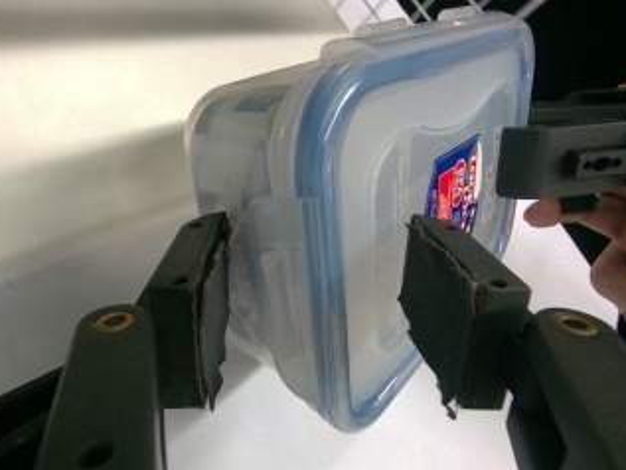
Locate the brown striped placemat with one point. I don't see the brown striped placemat anywhere in the frame.
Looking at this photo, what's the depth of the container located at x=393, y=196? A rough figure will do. About 4 in.
